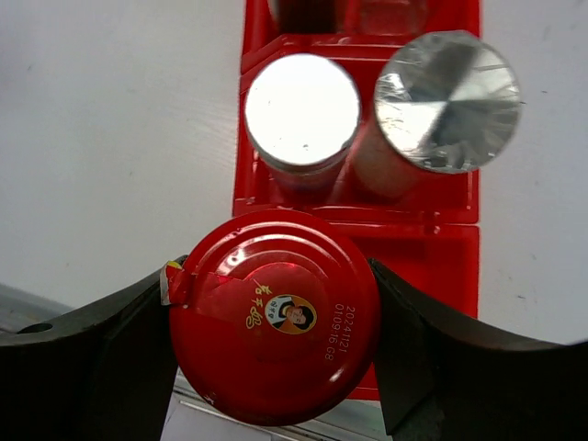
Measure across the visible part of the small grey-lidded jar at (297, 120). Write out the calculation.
Physical span ≈ 5.6 cm
Opposite edges: (246, 98), (351, 143)
Apparent span = sqrt((351 - 246)^2 + (143 - 98)^2) = 114 px
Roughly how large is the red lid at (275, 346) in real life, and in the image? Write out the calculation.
Physical span ≈ 6.2 cm
Opposite edges: (269, 211), (280, 424)
Apparent span = sqrt((280 - 269)^2 + (424 - 211)^2) = 213 px
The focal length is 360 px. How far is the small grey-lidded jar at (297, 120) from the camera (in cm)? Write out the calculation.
Distance from the camera = focal length * physical span / apparent span = 360 * 5.6 / 114 = 17.7 cm
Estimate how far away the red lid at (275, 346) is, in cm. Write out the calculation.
Distance from the camera = focal length * physical span / apparent span = 360 * 6.2 / 213 = 10.5 cm
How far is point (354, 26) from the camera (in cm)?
27.3
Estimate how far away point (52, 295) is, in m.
0.329
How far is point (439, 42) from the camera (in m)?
0.170
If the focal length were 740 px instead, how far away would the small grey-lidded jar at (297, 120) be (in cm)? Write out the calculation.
Distance from the camera = focal length * physical span / apparent span = 740 * 5.6 / 114 = 36.4 cm
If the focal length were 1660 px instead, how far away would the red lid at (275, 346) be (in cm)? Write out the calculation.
Distance from the camera = focal length * physical span / apparent span = 1660 * 6.2 / 213 = 48.3 cm
